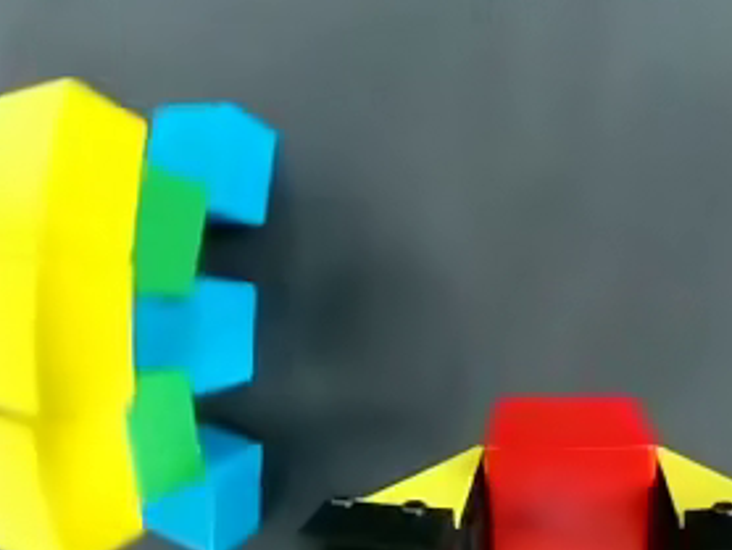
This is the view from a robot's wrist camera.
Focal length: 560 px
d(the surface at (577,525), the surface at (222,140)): 12.7 centimetres
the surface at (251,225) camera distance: 17.3 centimetres
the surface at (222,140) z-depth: 14.8 centimetres
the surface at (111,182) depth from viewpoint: 10.9 centimetres
